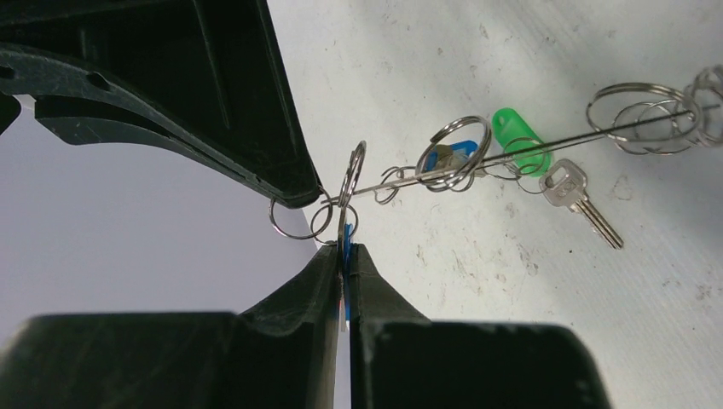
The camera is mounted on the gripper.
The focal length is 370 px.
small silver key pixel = (580,200)
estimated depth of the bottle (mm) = no bottle visible
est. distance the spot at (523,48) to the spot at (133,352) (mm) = 229
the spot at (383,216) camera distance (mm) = 417
